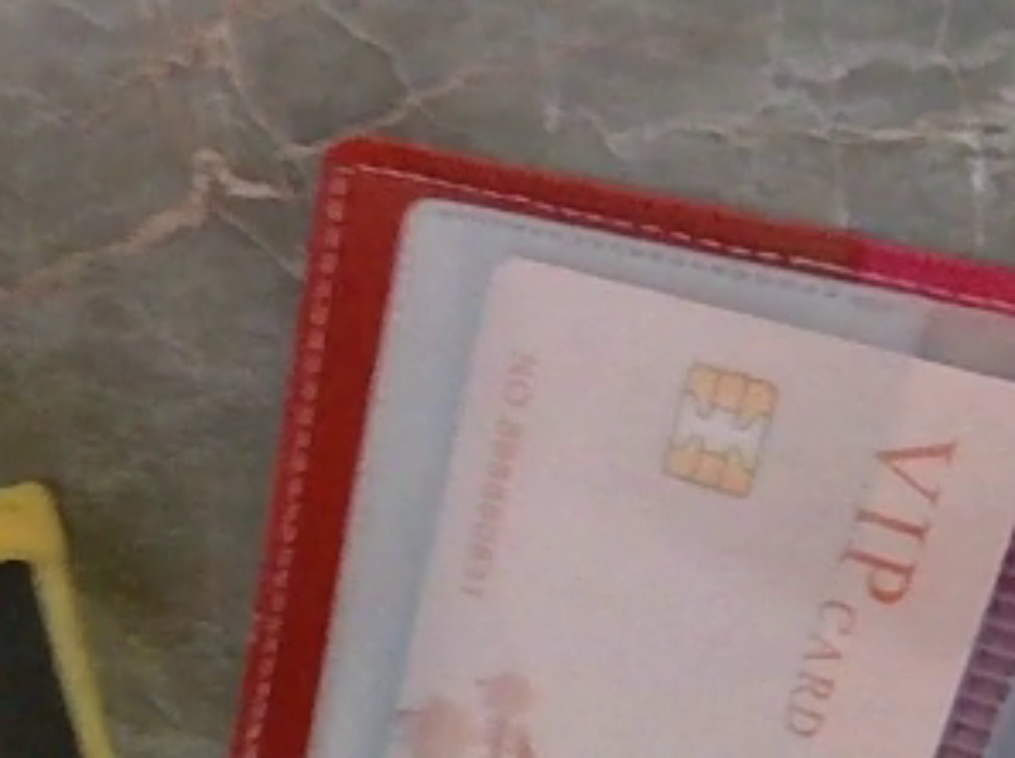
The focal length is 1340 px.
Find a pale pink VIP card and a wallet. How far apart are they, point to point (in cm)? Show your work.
Pale pink VIP card: at (719, 534), depth: about 13.4 cm
Wallet: at (866, 664), depth: about 12.9 cm
Difference across the image: about 1.8 cm
Depth difference = 13.4 - 12.9 = 0.5 cm
Total distance = sqrt(difference across the image^2 + depth difference^2) = sqrt(1.8^2 + 0.5^2) = 1.9 cm
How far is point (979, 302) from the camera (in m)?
0.121
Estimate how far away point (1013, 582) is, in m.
0.121
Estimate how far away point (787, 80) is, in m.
0.127
